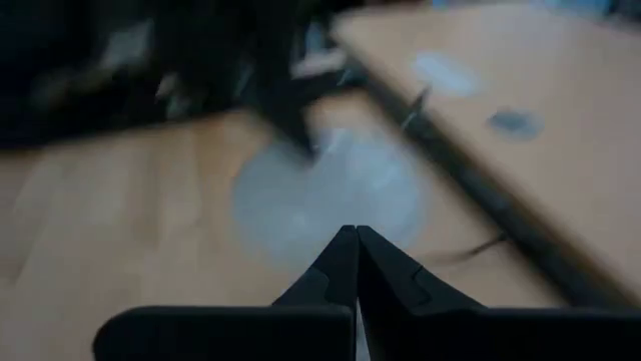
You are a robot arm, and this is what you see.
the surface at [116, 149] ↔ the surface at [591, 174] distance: 25.4 in
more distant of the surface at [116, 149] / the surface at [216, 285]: The surface at [116, 149]
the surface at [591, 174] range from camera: 16.1 in
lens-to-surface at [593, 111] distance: 20.8 in
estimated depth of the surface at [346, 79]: 23.5 in
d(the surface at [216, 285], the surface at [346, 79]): 16.9 in
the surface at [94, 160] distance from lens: 18.0 in
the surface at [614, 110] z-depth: 20.8 in
